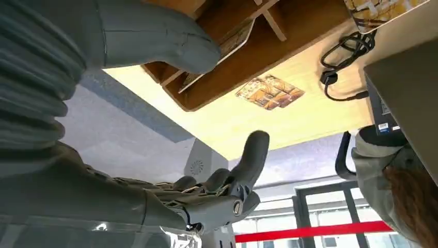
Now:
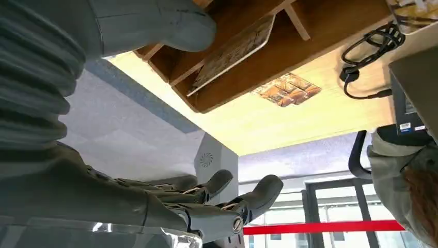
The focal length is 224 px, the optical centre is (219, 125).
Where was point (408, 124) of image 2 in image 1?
[386, 124]
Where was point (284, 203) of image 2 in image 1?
[276, 210]
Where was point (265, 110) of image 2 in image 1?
[252, 114]
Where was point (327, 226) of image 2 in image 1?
[318, 229]
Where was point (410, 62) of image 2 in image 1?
[382, 65]
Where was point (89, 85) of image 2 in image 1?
[76, 95]
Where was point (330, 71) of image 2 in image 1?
[312, 74]
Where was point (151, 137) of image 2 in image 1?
[140, 147]
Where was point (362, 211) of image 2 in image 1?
[351, 214]
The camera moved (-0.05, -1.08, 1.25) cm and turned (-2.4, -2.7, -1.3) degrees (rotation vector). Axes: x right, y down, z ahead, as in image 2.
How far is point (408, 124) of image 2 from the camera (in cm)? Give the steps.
Match in image 1: (386, 124)
Lens distortion: small
Without the rotation = (386, 124) rotated by (2.4, 2.7, 1.3) degrees = (403, 118)
Disparity in y = 118 − 124 = -6 px, too small to triangulate
Estimated depth ≈ 43.2 cm
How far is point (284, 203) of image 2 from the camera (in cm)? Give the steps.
Match in image 1: (276, 210)
Lens distortion: small
Without the rotation = (276, 210) rotated by (2.4, 2.7, 1.3) degrees = (285, 202)
Disparity in x = 285 − 284 = 1 px, too small to triangulate
Estimated depth ≈ 374.4 cm
